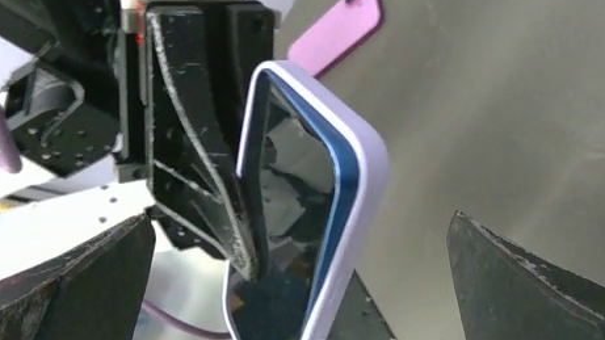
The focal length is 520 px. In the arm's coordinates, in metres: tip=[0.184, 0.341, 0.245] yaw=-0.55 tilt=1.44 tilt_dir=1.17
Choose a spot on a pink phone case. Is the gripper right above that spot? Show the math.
Pink phone case: pixel (356, 15)
Spot straight below the gripper: (360, 244)
Offset right in the image ~ -0.172 m
Offset up in the image ~ 0.339 m
Image right, in the arm's axes = (cos(yaw), sin(yaw)) = (cos(-0.55), sin(-0.55)) = (0.853, -0.523)
Image up, in the arm's axes = (-sin(yaw), cos(yaw)) = (0.523, 0.853)
Move = offset right * image right + offset up * image up = -0.172 * (0.853, -0.523) + 0.339 * (0.523, 0.853) = (0.031, 0.379) m
Goal = tip + move = (0.184, 0.341) + (0.031, 0.379) = (0.215, 0.720) m
Length of the move = sqrt(0.031**2 + 0.379**2) = 0.380 m
Lined up (within 0.02 m)? 0.380 >= 0.02, so no
